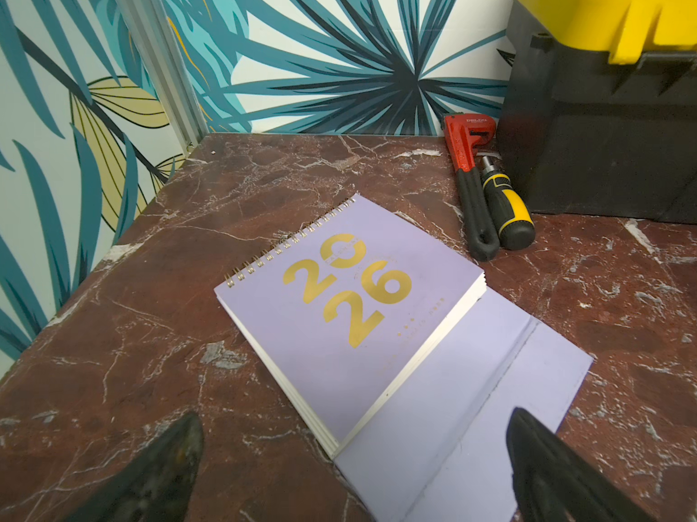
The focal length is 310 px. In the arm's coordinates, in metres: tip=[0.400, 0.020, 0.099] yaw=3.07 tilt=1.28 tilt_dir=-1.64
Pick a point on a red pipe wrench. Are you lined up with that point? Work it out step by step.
Red pipe wrench: pixel (469, 167)
Spot straight below the gripper: (353, 484)
Offset right in the image ≈ 0.119 m
Offset up in the image ≈ 0.249 m
Image right, in the arm's axes = (cos(yaw), sin(yaw)) = (cos(3.07), sin(3.07)) = (-0.997, 0.072)
Image up, in the arm's axes = (-sin(yaw), cos(yaw)) = (-0.072, -0.997)
Move = offset right × image right + offset up × image up = 0.119 × (-0.997, 0.072) + 0.249 × (-0.072, -0.997) = (-0.137, -0.240) m
Goal = tip + move = (0.400, 0.020) + (-0.137, -0.240) = (0.263, -0.220) m
Distance to move = √((-0.137)² + (-0.240)²) = 0.276 m
Lined up (within 0.02 m)? 0.276 ≥ 0.02, so no
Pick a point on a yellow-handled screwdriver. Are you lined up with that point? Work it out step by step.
Yellow-handled screwdriver: pixel (505, 207)
Spot straight below the gripper: (353, 484)
Offset right in the image ≈ 0.127 m
Offset up in the image ≈ 0.174 m
Image right, in the arm's axes = (cos(yaw), sin(yaw)) = (cos(3.07), sin(3.07)) = (-0.997, 0.072)
Image up, in the arm's axes = (-sin(yaw), cos(yaw)) = (-0.072, -0.997)
Move = offset right × image right + offset up × image up = 0.127 × (-0.997, 0.072) + 0.174 × (-0.072, -0.997) = (-0.139, -0.164) m
Goal = tip + move = (0.400, 0.020) + (-0.139, -0.164) = (0.261, -0.144) m
Distance to move = √((-0.139)² + (-0.164)²) = 0.215 m
Lined up (within 0.02 m)? 0.215 ≥ 0.02, so no
